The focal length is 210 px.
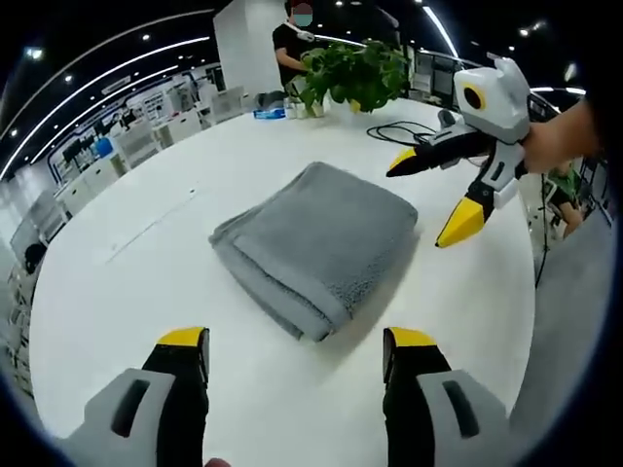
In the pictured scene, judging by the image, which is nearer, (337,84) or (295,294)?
(295,294)

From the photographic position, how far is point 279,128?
0.606 metres

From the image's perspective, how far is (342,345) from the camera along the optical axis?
6.10 inches

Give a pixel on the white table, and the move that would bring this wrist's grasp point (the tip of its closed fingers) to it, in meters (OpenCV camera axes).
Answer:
(146, 292), offset (-0.203, 0.020, 0.077)

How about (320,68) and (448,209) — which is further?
(320,68)

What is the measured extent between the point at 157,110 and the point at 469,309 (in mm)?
6369

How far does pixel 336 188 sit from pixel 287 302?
147 millimetres

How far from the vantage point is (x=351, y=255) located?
17.3cm

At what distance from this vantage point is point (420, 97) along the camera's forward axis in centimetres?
231.7

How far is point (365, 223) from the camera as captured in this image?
19.7 centimetres

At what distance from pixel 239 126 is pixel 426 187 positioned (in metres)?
0.712

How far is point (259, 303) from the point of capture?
18.9 cm

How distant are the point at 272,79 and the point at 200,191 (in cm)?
278.8

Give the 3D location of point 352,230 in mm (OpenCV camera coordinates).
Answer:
(44, -7, 193)

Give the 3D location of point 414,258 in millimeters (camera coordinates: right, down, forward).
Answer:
(122, 23, 211)

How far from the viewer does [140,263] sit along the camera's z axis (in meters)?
0.238

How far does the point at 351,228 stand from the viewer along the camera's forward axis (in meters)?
0.195

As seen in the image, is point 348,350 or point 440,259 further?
point 440,259

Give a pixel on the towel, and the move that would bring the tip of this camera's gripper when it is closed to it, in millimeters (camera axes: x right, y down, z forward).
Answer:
(316, 244), offset (12, -44, 61)
